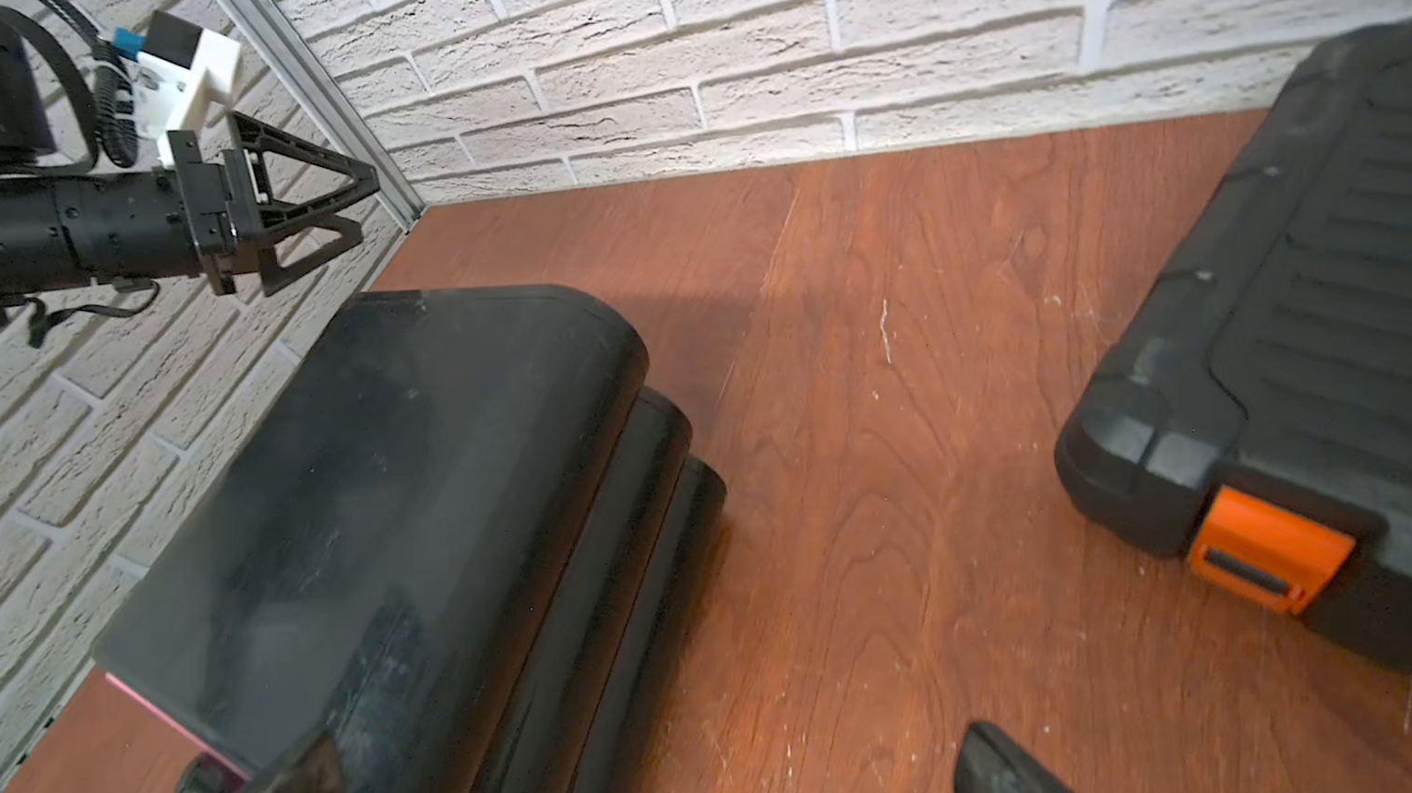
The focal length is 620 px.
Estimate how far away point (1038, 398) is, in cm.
34.4
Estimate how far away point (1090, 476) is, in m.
0.26
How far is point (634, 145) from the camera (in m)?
0.62
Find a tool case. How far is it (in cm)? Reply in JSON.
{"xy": [1319, 424], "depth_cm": 21.9}
